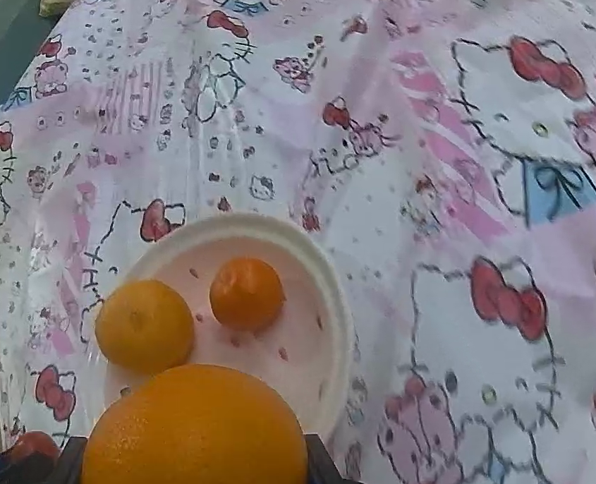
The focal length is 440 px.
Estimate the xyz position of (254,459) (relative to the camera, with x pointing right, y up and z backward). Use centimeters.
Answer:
(-0.8, -4.6, -8.5)

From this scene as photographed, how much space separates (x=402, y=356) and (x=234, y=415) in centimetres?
12.8

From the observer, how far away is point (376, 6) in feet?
1.028

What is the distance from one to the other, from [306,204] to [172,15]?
1.105ft

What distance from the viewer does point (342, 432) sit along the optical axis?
0.209m

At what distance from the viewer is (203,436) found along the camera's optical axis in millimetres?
84

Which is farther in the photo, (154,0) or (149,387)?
(154,0)

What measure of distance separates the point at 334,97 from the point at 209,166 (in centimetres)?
11.0

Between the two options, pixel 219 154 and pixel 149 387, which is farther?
pixel 219 154

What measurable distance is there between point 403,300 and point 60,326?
0.272 m

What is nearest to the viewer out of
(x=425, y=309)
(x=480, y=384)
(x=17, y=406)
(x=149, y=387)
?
(x=149, y=387)

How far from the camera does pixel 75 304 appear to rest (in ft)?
1.052

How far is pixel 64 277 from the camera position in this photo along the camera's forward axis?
1.100 feet

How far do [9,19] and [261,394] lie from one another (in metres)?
0.741

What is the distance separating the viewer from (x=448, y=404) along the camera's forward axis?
0.591 feet

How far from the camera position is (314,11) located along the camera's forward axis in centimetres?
36.6

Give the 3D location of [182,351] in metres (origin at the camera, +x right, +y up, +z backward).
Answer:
(-0.071, -0.067, -0.254)

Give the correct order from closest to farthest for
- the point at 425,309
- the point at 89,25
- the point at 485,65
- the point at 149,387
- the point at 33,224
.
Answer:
the point at 149,387, the point at 425,309, the point at 485,65, the point at 33,224, the point at 89,25

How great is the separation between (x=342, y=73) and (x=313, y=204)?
10.4 centimetres

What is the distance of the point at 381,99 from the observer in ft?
0.965

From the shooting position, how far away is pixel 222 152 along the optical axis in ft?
1.066

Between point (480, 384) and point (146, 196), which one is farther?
point (146, 196)

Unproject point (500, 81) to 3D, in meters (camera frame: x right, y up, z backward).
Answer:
(0.133, 0.107, -0.245)
